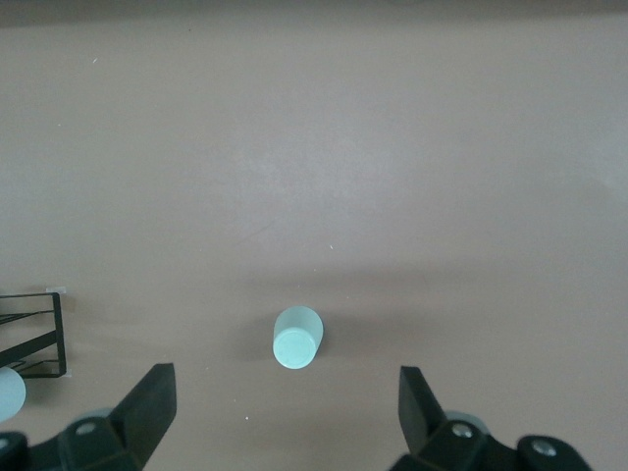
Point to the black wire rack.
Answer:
(35, 333)

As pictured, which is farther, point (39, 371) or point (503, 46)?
point (39, 371)

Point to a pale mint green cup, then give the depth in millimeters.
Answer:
[298, 337], 500 millimeters

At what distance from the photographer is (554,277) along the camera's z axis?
56.7 cm

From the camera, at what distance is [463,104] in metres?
0.555

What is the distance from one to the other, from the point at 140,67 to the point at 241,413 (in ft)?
1.810

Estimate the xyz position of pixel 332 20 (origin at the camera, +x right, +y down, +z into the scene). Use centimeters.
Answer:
(2.3, -31.7, 55.2)

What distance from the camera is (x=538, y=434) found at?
1.917 ft

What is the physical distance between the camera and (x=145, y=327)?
0.588m

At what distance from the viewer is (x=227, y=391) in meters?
0.591

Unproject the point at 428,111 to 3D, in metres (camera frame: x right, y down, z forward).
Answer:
(0.164, -0.185, 0.557)

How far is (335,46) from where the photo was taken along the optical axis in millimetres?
554

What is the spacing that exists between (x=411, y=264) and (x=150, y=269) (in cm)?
39.8

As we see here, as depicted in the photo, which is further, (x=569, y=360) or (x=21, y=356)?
(x=569, y=360)

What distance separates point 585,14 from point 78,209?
2.641 ft

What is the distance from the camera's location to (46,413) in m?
0.600

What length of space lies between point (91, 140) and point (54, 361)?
349mm

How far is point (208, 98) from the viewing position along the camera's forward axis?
1.847 feet
